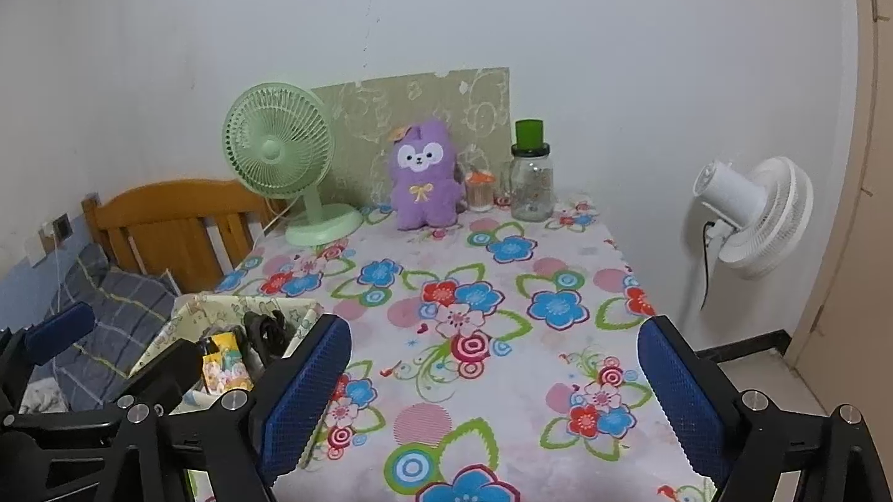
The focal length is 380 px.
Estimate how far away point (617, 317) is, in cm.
45.9
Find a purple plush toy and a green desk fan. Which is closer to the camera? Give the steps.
Purple plush toy: pixel (421, 165), depth ≈ 72.4 cm
Green desk fan: pixel (276, 128), depth ≈ 56.3 cm
Depths: 56.3 < 72.4
Answer: green desk fan
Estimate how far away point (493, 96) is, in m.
0.78
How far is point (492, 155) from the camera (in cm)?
82.9
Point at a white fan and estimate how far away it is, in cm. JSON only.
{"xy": [764, 207], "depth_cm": 66.6}
